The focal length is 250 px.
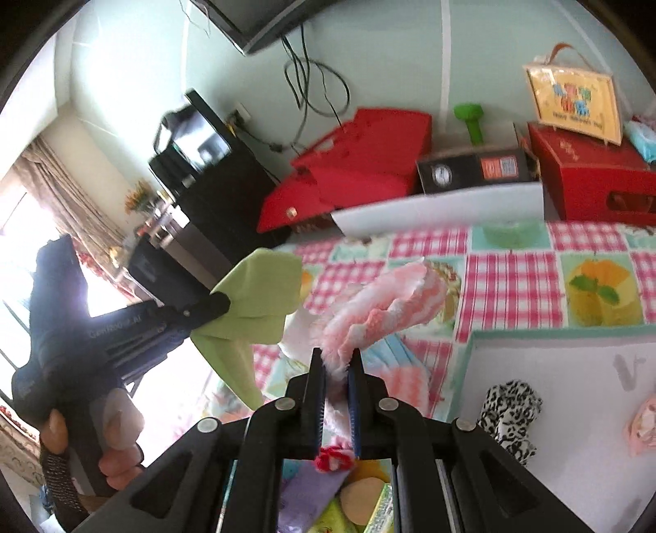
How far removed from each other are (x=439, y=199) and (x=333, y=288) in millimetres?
225

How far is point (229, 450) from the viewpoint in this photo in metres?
0.06

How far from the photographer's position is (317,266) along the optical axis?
0.47 m

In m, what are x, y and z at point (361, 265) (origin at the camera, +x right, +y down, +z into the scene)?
(0.046, -0.037, 0.398)

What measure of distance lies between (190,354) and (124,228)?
192.5 centimetres

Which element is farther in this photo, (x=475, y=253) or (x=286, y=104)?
(x=286, y=104)

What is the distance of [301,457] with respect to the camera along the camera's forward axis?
2.56 inches

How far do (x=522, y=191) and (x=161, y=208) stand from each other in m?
1.67

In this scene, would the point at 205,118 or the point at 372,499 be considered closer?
the point at 372,499

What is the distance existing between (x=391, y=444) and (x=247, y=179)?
32.61 inches

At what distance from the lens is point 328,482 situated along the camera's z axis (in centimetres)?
18.2

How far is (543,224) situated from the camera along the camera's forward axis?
245 mm

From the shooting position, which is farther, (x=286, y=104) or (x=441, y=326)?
(x=286, y=104)

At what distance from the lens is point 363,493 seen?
6.72 inches

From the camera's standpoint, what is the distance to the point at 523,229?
10.27 inches

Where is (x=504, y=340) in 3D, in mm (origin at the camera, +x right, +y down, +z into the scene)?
(161, 48, 193)

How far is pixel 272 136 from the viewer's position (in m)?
0.74
